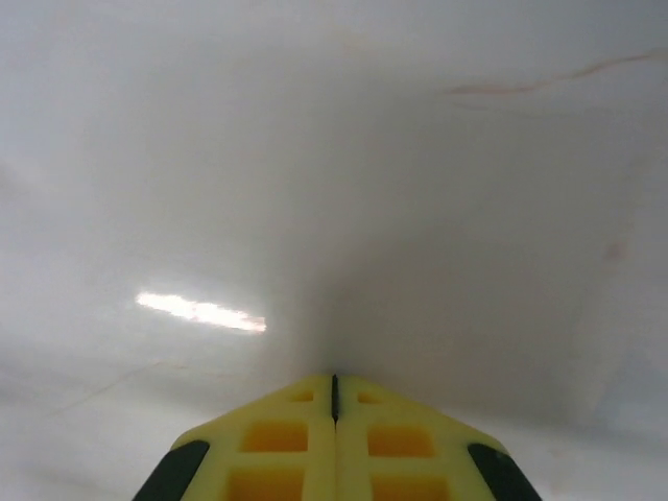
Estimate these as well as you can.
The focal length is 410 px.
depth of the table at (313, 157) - 8.2cm
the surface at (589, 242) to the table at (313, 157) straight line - 5.7cm
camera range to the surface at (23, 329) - 10.0cm
